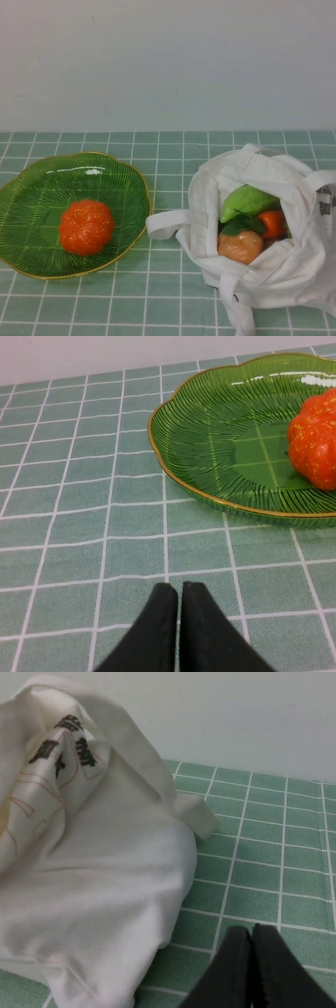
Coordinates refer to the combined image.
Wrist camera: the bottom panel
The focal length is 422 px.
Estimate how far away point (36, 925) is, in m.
0.25
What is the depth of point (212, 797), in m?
0.49
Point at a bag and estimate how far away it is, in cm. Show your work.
Pixel: (70, 868)
Opposite edges: (10, 971), (101, 696)
Apparent size = √((101 − 10)² + (971 − 696)²) = 290 px
Physical size ≈ 18.4 cm
Distance = focal length × physical size ÷ apparent size = 422 × 18.4 ÷ 290 = 26.8 cm
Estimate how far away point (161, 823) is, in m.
0.32
